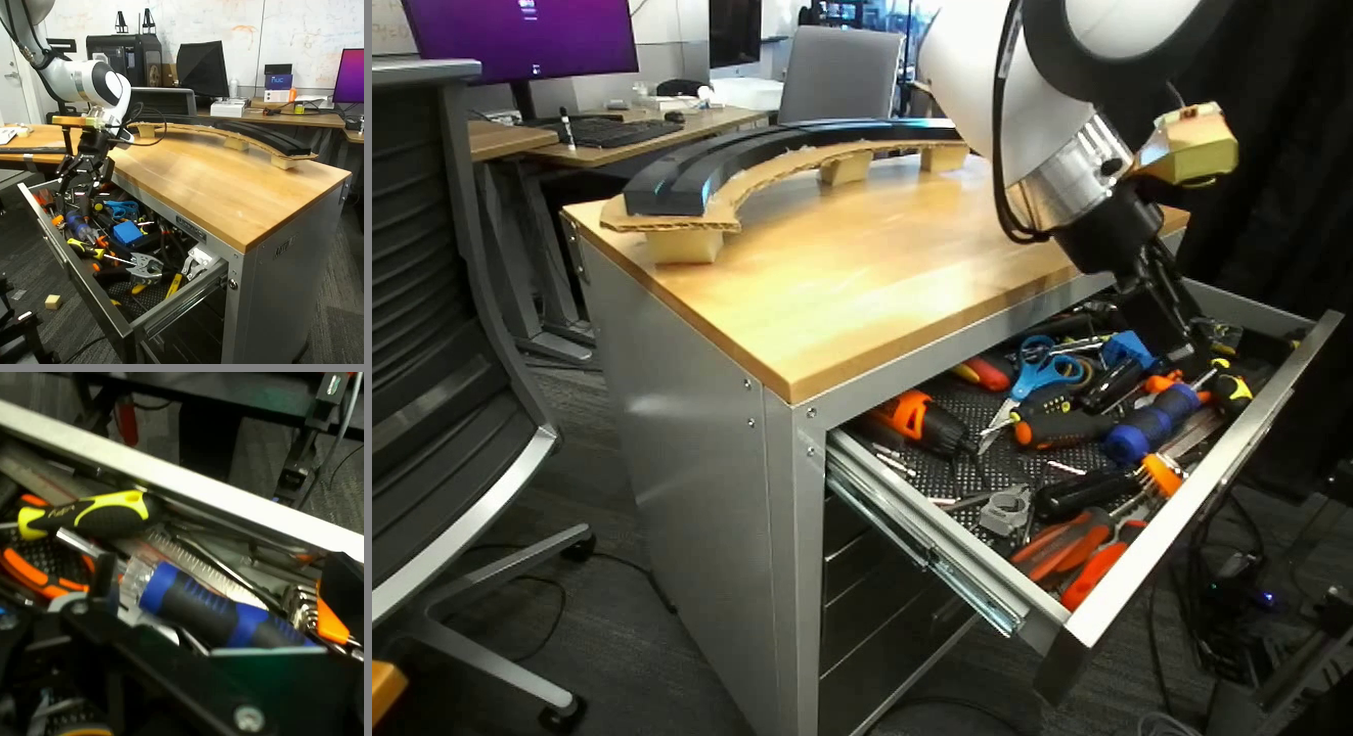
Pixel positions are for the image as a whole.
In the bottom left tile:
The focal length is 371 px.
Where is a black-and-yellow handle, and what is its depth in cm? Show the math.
Pixel: (108, 514)
Edges: (22, 532), (160, 508)
Apparent size = sqrt((160 - 22)^2 + (532 - 508)^2) = 140 px
True size ≈ 11.2 cm
Distance = focal length * true size / apparent size = 371 * 11.2 / 140 = 29.7 cm
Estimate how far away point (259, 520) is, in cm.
27.7
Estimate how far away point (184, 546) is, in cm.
31.4
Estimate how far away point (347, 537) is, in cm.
26.5
